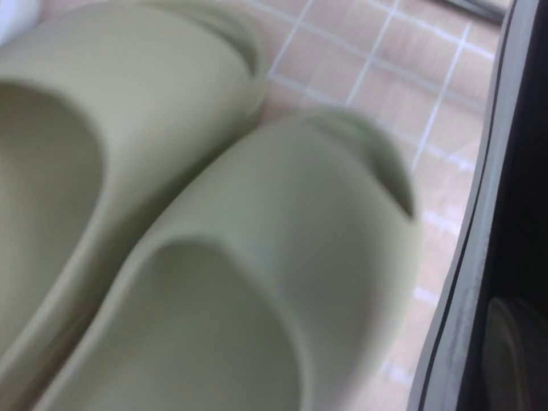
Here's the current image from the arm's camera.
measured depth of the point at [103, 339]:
20 cm
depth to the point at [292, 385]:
19 cm
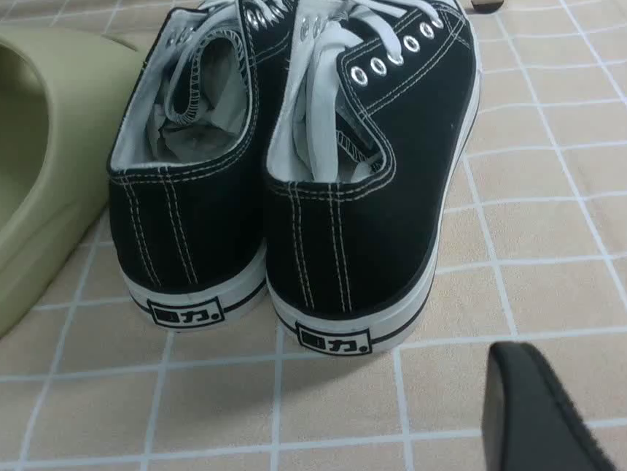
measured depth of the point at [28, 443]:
26 cm
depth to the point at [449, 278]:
30 cm
